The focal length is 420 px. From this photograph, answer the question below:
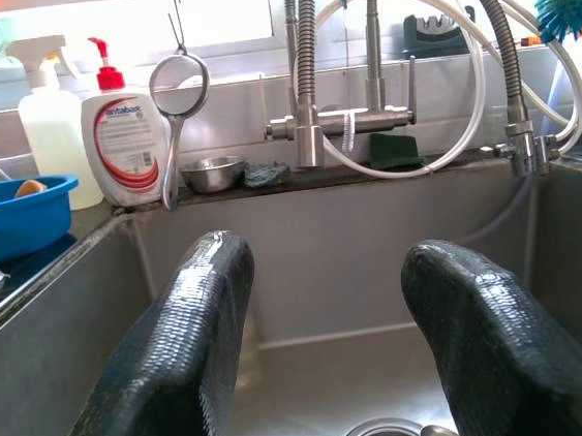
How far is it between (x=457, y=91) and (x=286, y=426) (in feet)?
1.525

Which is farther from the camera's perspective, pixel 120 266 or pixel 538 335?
pixel 120 266

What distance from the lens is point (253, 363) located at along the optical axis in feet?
1.709

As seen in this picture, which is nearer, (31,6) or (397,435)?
(397,435)

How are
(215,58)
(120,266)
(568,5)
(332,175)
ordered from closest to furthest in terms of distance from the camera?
(568,5) < (120,266) < (332,175) < (215,58)

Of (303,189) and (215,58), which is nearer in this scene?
(303,189)

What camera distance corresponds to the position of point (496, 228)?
0.542 metres

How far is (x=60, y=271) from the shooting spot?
356mm

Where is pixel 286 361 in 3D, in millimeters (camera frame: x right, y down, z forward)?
(-5, 191, 550)

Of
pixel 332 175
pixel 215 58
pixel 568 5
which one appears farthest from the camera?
pixel 215 58

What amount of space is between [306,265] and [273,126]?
182 millimetres

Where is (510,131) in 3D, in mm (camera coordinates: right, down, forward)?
(212, -84, 394)

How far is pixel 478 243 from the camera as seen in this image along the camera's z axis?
547 mm

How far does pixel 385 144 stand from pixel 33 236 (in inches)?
16.11

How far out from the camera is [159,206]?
51.4cm

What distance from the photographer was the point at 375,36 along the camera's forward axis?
0.482 m

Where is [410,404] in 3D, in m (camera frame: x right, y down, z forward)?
(0.136, 0.212, 0.460)

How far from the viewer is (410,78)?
51.3cm

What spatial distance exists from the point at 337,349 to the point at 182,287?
524 mm

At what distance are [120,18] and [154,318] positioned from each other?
0.636 m

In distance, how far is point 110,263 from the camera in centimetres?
44.1

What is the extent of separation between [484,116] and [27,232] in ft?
1.745

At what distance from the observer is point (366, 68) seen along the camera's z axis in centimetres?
51.8
